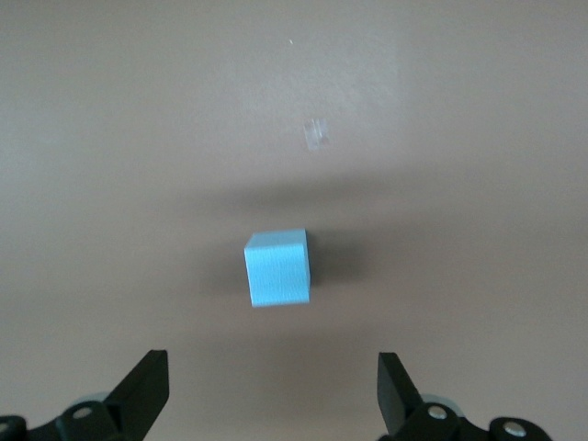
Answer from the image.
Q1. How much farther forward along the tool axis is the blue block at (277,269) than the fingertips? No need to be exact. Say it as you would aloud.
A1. One hundred eighty-six millimetres

